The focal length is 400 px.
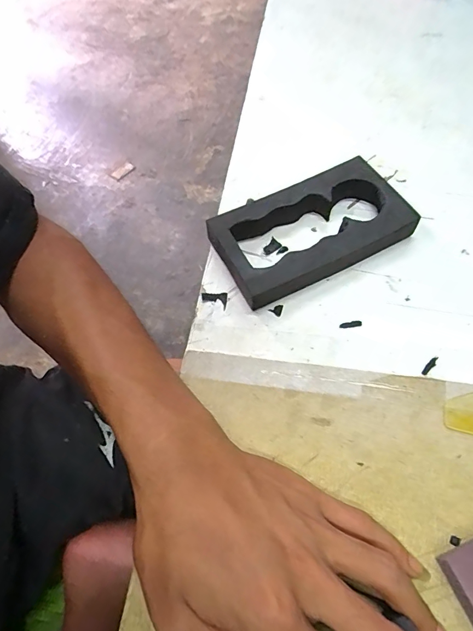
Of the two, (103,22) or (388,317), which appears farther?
(103,22)

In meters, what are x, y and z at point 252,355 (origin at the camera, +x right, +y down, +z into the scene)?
(0.011, 0.028, 0.284)

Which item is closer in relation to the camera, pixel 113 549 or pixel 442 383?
pixel 442 383

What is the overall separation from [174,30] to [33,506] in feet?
7.186

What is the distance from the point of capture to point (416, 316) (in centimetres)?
28.9

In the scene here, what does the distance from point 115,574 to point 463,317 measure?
35.0 cm

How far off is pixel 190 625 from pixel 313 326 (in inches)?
7.47

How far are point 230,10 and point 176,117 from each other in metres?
0.944

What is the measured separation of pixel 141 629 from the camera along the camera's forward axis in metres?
0.212

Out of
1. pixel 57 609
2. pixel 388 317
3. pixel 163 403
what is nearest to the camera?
pixel 163 403

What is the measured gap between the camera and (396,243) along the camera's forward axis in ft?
1.040

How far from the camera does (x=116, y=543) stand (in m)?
0.354

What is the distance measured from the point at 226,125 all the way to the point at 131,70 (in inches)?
26.73

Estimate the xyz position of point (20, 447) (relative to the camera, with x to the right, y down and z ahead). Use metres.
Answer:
(-0.193, 0.118, 0.360)

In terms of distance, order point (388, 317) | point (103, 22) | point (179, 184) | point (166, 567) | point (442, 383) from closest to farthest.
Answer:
point (166, 567) < point (442, 383) < point (388, 317) < point (179, 184) < point (103, 22)

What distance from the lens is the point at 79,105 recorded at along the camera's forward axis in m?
1.704

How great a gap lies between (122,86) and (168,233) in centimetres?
90.7

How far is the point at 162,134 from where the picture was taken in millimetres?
1520

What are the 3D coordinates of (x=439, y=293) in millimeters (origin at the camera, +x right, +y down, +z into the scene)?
(150, -16, 296)

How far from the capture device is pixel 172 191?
1.330 metres

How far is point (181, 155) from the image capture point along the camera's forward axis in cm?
143.5

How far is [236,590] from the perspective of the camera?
0.559 ft

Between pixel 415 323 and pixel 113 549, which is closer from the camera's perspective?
pixel 415 323
